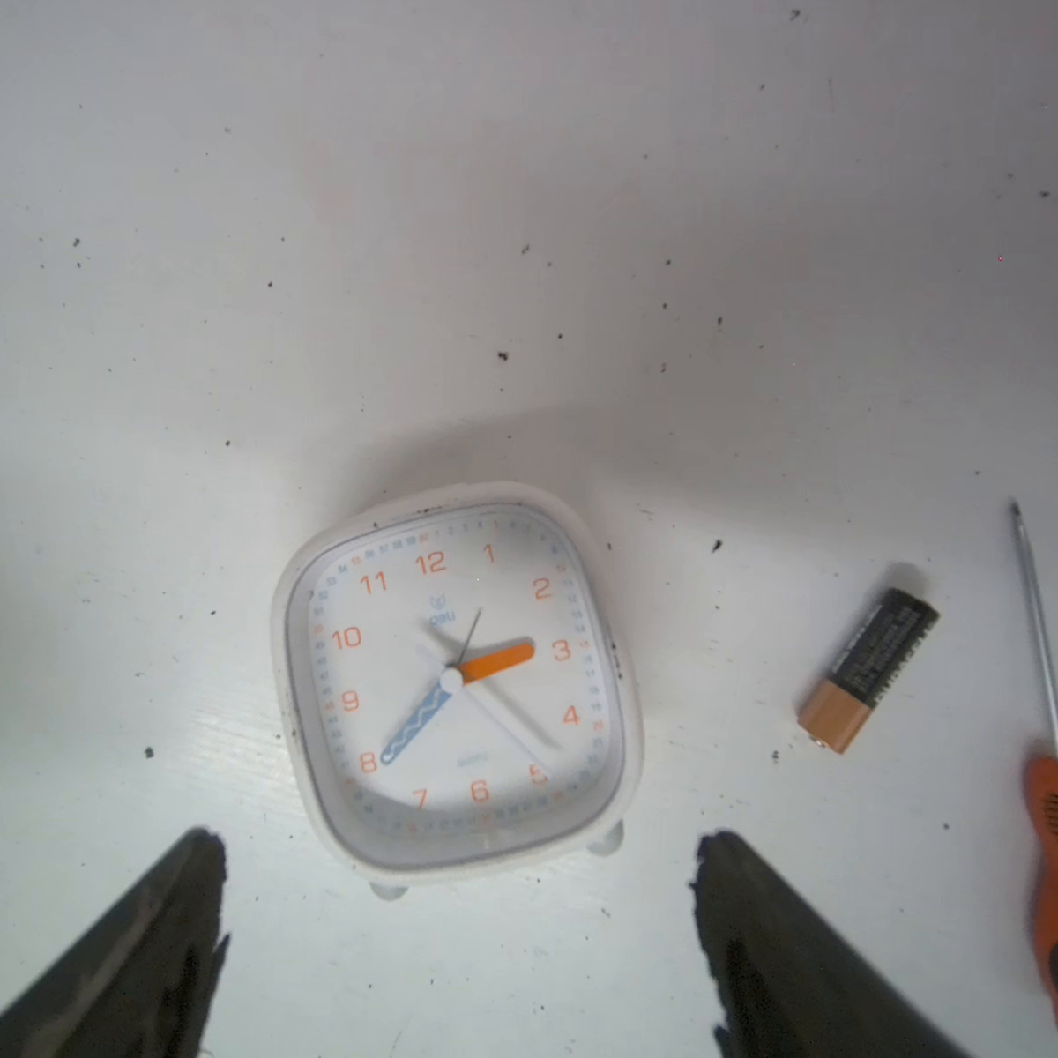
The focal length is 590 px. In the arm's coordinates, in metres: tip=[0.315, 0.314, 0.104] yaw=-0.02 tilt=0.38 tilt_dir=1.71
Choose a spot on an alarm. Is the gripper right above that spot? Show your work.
Alarm: pixel (458, 682)
Going straight down, the gripper lands at: (467, 711)
Error right in the picture ≈ -0.003 m
Error up in the picture ≈ 0.008 m
Picture right, in the arm's axes = (cos(yaw), sin(yaw)) = (cos(-0.02), sin(-0.02)) = (1.000, -0.020)
Picture up, in the arm's axes = (-sin(yaw), cos(yaw)) = (0.020, 1.000)
Move = error right * picture right + error up * picture up = -0.003 * (1.000, -0.020) + 0.008 * (0.020, 1.000) = (-0.003, 0.008) m
Target = tip + move = (0.315, 0.314) + (-0.003, 0.008) = (0.312, 0.322) m
Length of the move = sqrt((-0.003)^2 + 0.008^2) = 0.009 m
Lined up (within 0.02 m)? 0.009 < 0.02, so yes
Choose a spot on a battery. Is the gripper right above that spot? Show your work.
Battery: pixel (869, 672)
Going straight down, the gripper lands at: (467, 711)
Error right in the picture ≈ 0.115 m
Error up in the picture ≈ 0.005 m
Picture right, in the arm's axes = (cos(yaw), sin(yaw)) = (cos(-0.02), sin(-0.02)) = (1.000, -0.020)
Picture up, in the arm's axes = (-sin(yaw), cos(yaw)) = (0.020, 1.000)
Move = error right * picture right + error up * picture up = 0.115 * (1.000, -0.020) + 0.005 * (0.020, 1.000) = (0.115, 0.003) m
Target = tip + move = (0.315, 0.314) + (0.115, 0.003) = (0.430, 0.317) m
Length of the move = sqrt(0.115^2 + 0.003^2) = 0.115 m
Lined up (within 0.02 m)? 0.115 >= 0.02, so no
